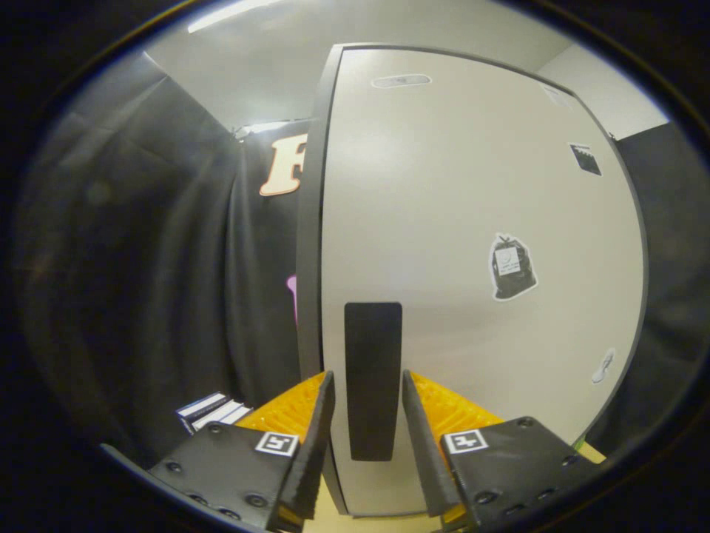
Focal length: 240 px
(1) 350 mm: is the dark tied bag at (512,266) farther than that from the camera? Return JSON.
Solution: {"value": false}
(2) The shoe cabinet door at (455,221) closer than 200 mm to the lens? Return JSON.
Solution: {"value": true}
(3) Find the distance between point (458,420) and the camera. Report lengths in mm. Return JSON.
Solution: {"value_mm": 74}
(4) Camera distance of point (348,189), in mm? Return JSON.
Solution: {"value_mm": 166}
